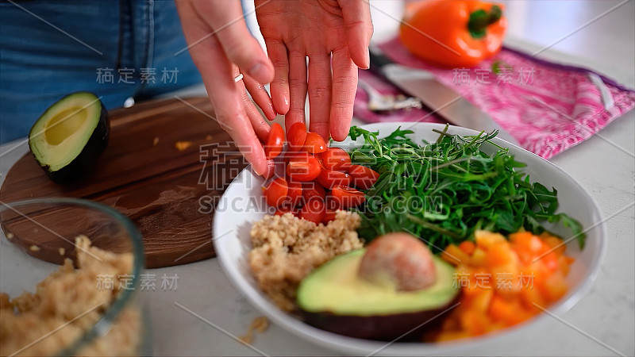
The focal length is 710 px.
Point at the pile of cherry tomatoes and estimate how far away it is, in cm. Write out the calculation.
Pixel: (313, 176)
Endpoints: (264, 148), (363, 202)
Size in the image = √((363 - 264)² + (202 - 148)²) = 113 px
True size ≈ 8.0 cm
Depth = focal length × true size / size in the image = 710 × 8.0 / 113 = 50.3 cm
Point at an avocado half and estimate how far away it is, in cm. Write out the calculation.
Pixel: (370, 300)
Endpoints: (297, 298), (451, 303)
Size in the image = √((451 - 297)² + (303 - 298)²) = 154 px
True size ≈ 8.3 cm
Depth = focal length × true size / size in the image = 710 × 8.3 / 154 = 38.3 cm
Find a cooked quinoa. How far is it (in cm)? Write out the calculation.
Pixel: (297, 251)
Endpoints: (254, 274), (359, 217)
Size in the image = √((359 - 254)² + (274 - 217)²) = 119 px
True size ≈ 7.4 cm
Depth = focal length × true size / size in the image = 710 × 7.4 / 119 = 44.2 cm
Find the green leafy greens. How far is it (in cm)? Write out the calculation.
Pixel: (451, 190)
Endpoints: (354, 163), (581, 226)
Size in the image = √((581 - 354)² + (226 - 163)²) = 236 px
True size ≈ 15.8 cm
Depth = focal length × true size / size in the image = 710 × 15.8 / 236 = 47.5 cm
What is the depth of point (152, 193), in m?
0.553
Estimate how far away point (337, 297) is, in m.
0.382
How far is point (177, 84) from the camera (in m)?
0.737
